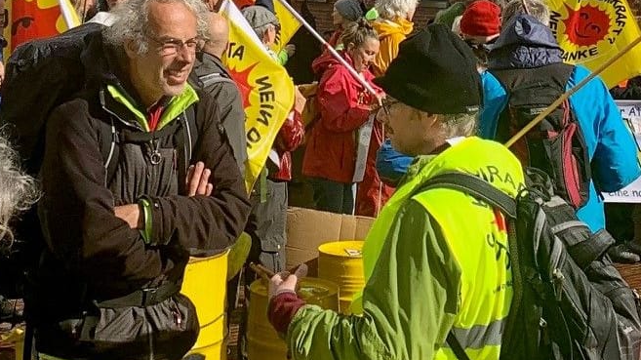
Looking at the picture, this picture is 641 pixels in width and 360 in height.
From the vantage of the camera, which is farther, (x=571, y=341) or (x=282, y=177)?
(x=282, y=177)

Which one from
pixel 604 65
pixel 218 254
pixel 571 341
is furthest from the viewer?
pixel 218 254

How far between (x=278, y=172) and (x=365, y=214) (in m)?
1.05

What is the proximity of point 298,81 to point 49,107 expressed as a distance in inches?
274

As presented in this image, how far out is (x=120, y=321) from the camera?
4060 millimetres

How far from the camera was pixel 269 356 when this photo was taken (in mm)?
6081

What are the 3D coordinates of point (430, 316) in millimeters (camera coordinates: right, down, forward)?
(243, 303, 3054)

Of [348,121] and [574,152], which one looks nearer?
[574,152]

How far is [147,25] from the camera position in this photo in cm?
399

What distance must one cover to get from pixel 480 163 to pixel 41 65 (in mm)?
1639

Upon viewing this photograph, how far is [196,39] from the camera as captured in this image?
4108 mm

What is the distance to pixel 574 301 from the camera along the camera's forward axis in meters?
3.01

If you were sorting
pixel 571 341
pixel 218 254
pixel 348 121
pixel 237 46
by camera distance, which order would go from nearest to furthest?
1. pixel 571 341
2. pixel 218 254
3. pixel 237 46
4. pixel 348 121

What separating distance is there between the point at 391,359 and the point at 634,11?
1307 cm

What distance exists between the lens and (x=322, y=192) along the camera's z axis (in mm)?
8895

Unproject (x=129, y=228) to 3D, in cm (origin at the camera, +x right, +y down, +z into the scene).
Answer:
(-56, 14, 394)

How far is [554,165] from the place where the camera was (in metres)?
5.26

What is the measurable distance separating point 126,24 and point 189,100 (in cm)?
33

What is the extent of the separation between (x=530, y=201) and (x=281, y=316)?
0.67 meters

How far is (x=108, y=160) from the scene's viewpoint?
406 centimetres

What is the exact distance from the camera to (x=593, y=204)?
554cm

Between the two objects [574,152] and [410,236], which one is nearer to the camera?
[410,236]

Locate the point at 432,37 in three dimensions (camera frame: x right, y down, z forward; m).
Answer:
(0.27, -0.34, 3.31)
